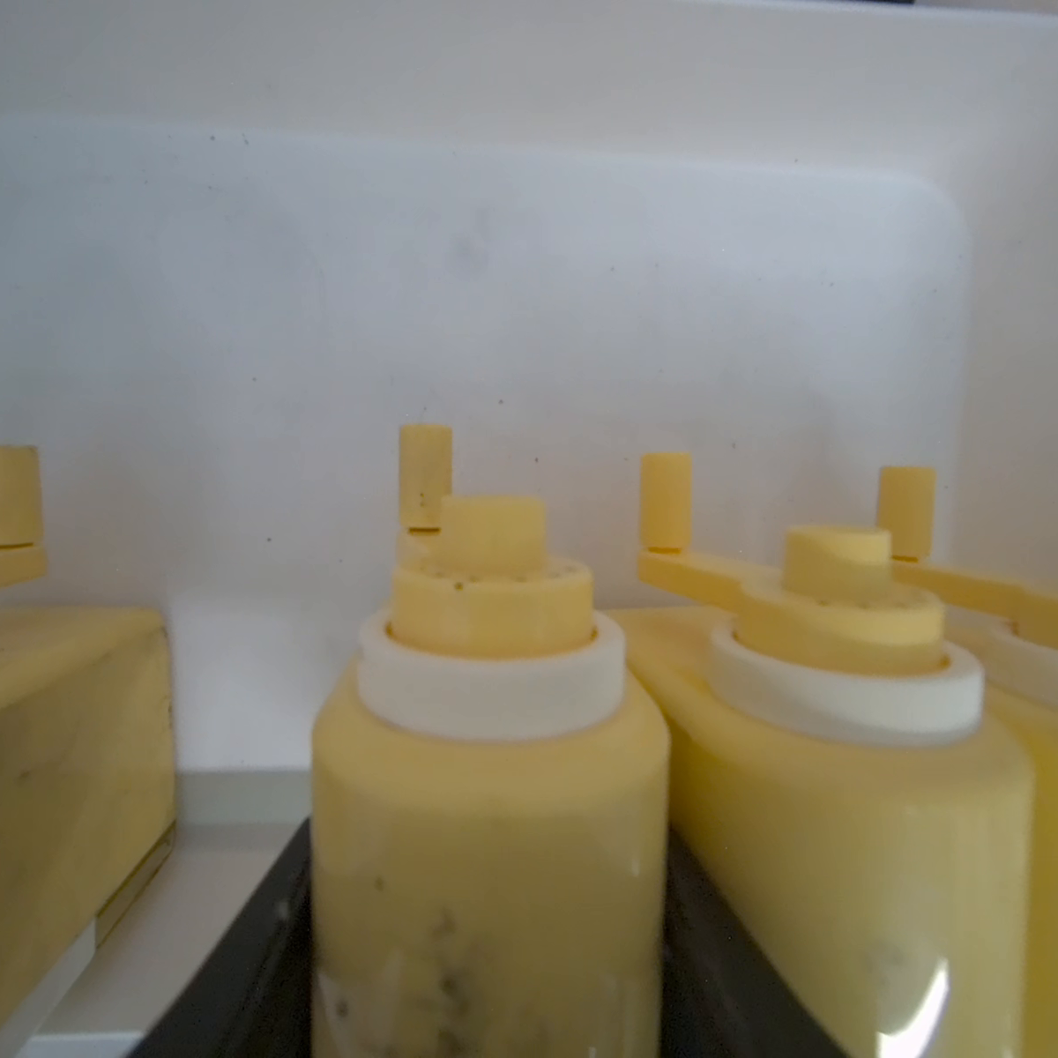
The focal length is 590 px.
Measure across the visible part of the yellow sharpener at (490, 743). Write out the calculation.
Actual size ≈ 4.1 cm
Edges: (312, 741), (667, 745)
Size in pixels = √((667 - 312)² + (745 - 741)²) = 355 px
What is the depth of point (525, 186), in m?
0.14
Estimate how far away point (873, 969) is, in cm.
6.8
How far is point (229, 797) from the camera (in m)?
0.15
